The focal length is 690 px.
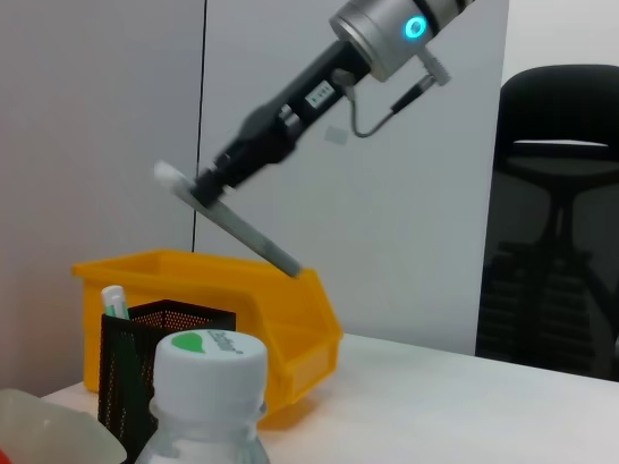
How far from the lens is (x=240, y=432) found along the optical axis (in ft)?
0.63

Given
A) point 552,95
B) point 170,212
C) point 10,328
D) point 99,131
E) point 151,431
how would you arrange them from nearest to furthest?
point 151,431 < point 10,328 < point 99,131 < point 170,212 < point 552,95

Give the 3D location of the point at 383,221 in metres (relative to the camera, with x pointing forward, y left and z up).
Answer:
(0.906, -0.097, 0.013)

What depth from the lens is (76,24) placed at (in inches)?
27.19

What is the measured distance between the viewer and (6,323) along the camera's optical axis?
635mm

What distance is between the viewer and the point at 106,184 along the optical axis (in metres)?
0.76

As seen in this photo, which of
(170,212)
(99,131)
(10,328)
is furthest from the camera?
(170,212)

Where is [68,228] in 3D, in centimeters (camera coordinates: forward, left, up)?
(70.6, 24.7, 0.4)

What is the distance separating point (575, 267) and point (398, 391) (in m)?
1.12

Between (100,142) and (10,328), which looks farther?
(100,142)

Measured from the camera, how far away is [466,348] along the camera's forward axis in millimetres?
898

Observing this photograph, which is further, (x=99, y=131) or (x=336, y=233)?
(x=336, y=233)

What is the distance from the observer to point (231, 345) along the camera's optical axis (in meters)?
0.20

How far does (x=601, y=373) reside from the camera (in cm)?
159.3

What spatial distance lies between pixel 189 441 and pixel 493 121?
0.74m

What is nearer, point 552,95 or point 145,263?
point 145,263

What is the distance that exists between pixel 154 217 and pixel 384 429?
41.4 cm

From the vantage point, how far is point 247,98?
36.65 inches

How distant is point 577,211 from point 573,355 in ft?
1.14

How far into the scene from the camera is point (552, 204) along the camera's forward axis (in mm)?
1753

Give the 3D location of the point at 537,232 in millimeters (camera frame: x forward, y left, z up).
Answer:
(1758, -572, 0)

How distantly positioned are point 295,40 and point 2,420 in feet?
2.02

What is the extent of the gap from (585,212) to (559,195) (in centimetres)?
7.8
